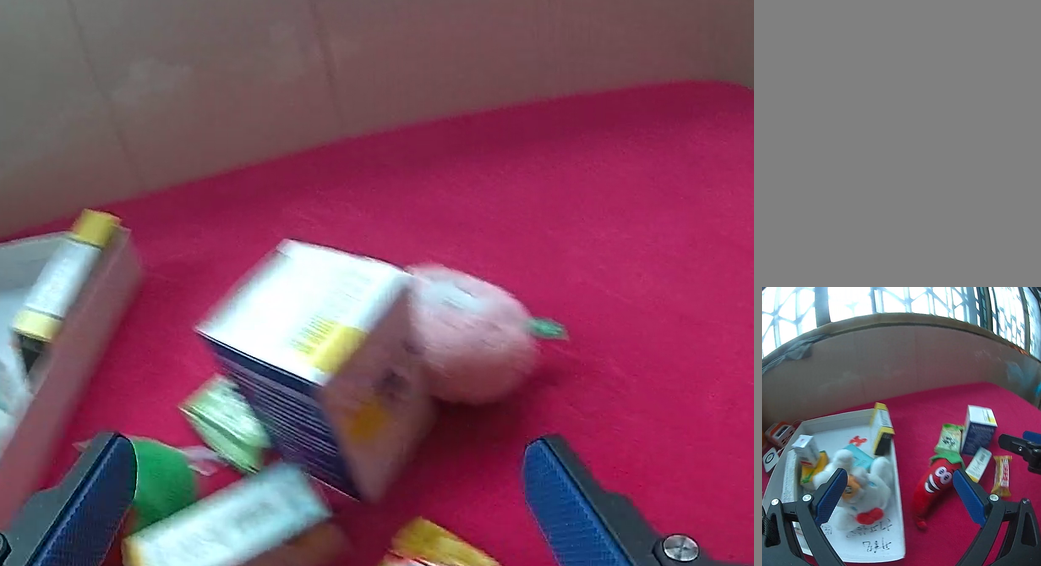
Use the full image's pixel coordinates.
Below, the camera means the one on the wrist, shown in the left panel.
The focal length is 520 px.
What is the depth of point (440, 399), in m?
0.201
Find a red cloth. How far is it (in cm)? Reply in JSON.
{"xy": [717, 300], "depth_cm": 21.3}
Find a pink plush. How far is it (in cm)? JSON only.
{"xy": [472, 334], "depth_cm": 18.8}
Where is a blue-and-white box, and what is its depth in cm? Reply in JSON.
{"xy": [328, 360], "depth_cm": 14.2}
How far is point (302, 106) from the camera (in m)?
0.428
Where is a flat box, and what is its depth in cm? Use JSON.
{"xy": [226, 537], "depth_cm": 15.1}
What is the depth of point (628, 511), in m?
0.075
